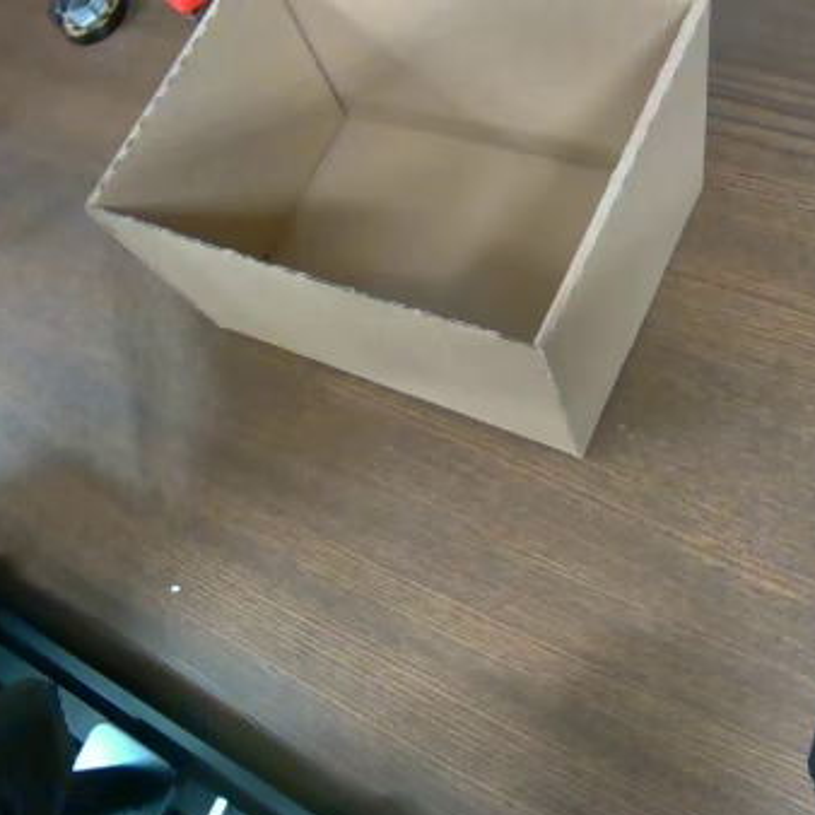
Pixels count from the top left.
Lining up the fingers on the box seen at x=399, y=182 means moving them 24 millimetres left and 23 millimetres up.
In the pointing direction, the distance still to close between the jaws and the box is 330 millimetres.
